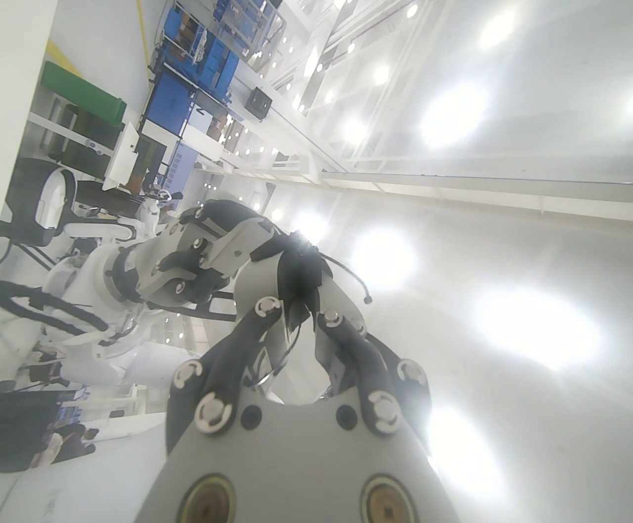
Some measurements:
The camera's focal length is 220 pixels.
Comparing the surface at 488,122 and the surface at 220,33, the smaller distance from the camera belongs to the surface at 488,122.
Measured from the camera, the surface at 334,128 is 5.32 m away.
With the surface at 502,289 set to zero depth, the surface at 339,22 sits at 1.95 m.
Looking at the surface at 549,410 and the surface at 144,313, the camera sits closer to the surface at 144,313.
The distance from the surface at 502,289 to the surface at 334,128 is 4.69 m.
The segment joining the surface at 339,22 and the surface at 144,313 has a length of 7.17 m.
